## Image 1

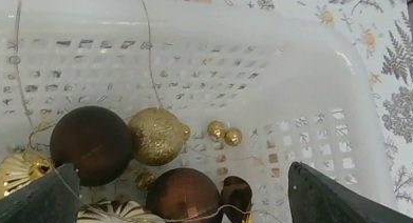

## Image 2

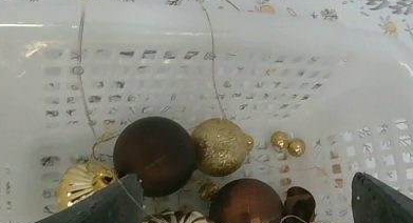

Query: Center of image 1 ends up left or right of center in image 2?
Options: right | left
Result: right
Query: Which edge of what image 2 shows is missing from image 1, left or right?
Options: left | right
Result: left
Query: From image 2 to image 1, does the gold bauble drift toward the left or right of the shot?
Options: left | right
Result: left
